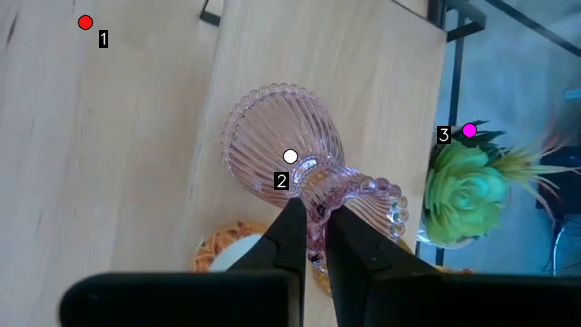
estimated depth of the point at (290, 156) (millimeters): 135
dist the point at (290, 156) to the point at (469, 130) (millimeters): 243
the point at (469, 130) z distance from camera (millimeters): 295
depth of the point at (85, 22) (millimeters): 266
